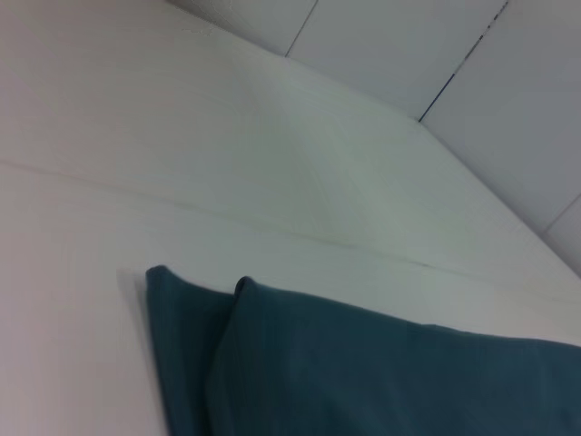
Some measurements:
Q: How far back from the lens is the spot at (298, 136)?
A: 70.6 cm
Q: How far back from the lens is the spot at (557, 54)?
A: 103.9 cm
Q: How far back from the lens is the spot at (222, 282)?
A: 36.9 cm
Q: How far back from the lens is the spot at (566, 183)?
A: 99.6 cm
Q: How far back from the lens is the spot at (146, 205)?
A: 39.3 cm
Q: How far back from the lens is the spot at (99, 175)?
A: 39.1 cm
